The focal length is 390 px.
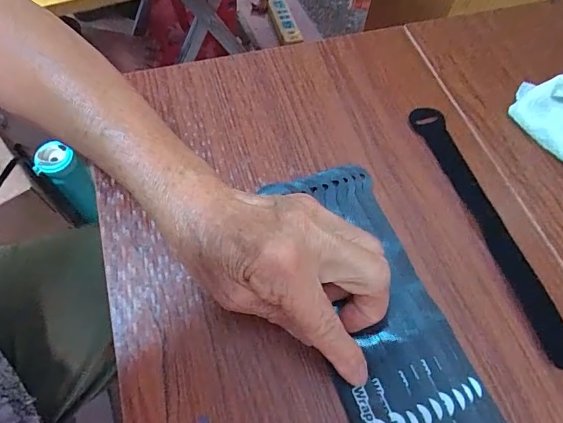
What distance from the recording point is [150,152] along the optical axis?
0.716 ft

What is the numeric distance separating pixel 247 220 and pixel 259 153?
0.11 metres

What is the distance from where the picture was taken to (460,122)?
0.31 meters

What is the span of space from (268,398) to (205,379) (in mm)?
37

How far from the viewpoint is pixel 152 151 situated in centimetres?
21.9

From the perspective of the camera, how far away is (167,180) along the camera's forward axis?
0.697 ft

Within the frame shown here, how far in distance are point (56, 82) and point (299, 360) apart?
21.5cm

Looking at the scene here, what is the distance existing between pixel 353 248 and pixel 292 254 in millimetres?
36

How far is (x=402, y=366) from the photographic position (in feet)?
0.74

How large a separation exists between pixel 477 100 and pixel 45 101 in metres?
0.32

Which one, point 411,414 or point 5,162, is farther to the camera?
point 5,162

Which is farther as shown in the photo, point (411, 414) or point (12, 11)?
point (12, 11)

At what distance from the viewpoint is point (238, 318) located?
0.23 meters

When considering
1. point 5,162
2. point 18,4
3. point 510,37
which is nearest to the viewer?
point 18,4

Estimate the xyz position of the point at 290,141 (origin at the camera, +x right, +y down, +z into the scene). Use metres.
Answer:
(0.007, -0.053, 0.296)

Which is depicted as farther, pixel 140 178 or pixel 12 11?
pixel 12 11

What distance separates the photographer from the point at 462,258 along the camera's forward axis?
10.42 inches

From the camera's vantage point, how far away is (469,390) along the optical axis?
8.78 inches

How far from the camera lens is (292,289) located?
184mm

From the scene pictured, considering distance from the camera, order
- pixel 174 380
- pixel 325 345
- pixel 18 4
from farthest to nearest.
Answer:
pixel 18 4 → pixel 174 380 → pixel 325 345

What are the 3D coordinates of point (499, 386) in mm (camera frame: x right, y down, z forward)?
(124, 100, 228)

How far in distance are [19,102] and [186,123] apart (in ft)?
0.35

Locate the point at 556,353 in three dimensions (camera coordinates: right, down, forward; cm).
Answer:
(16.6, 8.6, 24.1)
